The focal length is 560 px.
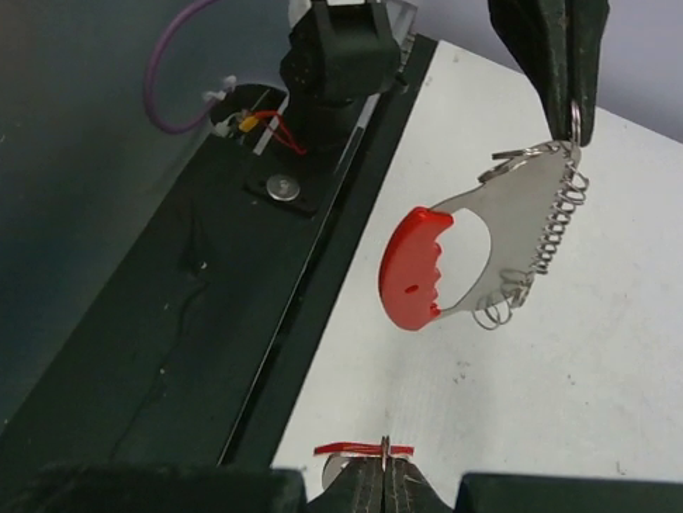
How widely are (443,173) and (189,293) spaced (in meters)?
0.296

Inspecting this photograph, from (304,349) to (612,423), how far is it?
26.3 centimetres

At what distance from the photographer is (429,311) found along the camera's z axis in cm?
24.4

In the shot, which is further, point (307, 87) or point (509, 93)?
point (509, 93)

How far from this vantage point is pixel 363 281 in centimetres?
48.5

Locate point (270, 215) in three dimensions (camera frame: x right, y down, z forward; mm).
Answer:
(-63, -37, 502)

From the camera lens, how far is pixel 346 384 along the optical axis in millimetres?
427

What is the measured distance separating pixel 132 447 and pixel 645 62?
674mm

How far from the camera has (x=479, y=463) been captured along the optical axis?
0.409 metres

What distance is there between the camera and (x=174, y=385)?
1.320 ft

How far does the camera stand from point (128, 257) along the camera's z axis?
0.452 metres

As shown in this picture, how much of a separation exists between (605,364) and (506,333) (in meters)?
0.095

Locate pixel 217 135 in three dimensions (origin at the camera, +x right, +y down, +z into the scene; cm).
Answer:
(-11.9, -11.6, 53.6)

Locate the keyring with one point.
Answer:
(477,248)

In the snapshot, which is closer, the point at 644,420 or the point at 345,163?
the point at 644,420

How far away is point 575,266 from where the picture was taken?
0.550 meters

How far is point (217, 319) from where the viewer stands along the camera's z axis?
1.438 ft

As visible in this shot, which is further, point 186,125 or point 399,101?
point 399,101
